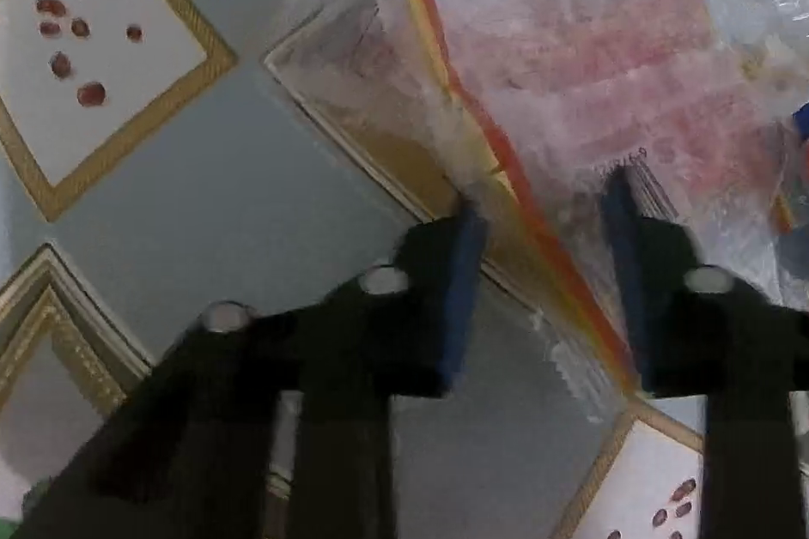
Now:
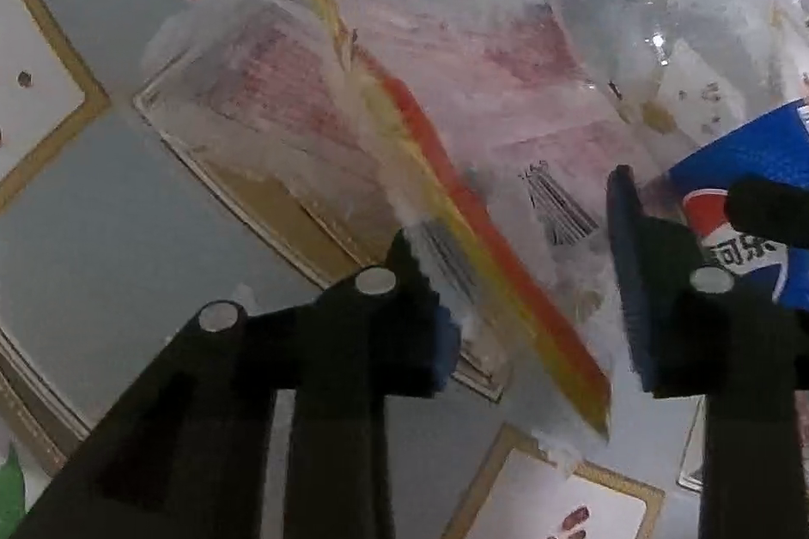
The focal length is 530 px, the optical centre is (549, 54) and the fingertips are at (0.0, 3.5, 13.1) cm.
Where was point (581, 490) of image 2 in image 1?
[691, 462]
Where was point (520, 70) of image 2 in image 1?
[647, 46]
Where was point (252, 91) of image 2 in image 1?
[395, 56]
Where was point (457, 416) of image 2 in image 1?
[575, 391]
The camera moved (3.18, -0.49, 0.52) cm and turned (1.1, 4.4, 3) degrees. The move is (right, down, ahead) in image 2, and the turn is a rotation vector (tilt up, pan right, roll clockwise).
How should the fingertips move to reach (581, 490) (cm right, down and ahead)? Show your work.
Same point in image 1: (691, 462)
Lens distortion: too large to triangulate
Depth by eye ≈ 11.9 cm
Right of the camera ≈ 1.0 cm
Down from the camera ≈ 13.2 cm
Offset = (right, down, depth) − fingertips = (1.0, 13.2, 11.9) − (0.0, 3.5, 13.1) = (1.0, 9.7, -1.2) cm
Between the fingers? no
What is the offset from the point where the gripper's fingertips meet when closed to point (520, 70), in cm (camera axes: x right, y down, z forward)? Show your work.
Same point in image 1: (647, 46)
Lens distortion: small
Corrected for the turn = (647, 46) rotated by (-1.1, -4.4, -3) degrees = (605, 52)
Parallax in x = 605 − 520 = 85 px
Pixels from centre = 605 − 549 = 56 px
Depth = (focal length × move right − pixels from centre × move ahead) ÷ parallax = (530 × 3.18 − 56 × 0.52) ÷ 85 = (1685.4 − 29.12) ÷ 85 = 1656.28 ÷ 85 = 19.5 cm
Right of the camera = (x − centre x) × depth ÷ focal length = (520 − 549) × 19.5 ÷ 530 = -1.1 cm
Down from the camera = (y − centre y) × depth ÷ focal length = (70 − 54) × 19.5 ÷ 530 = 0.6 cm
Offset = (right, down, depth) − fingertips = (-1.1, 0.6, 19.5) − (0.0, 3.5, 13.1) = (-1.1, -2.9, 6.4) cm
Between the fingers? no
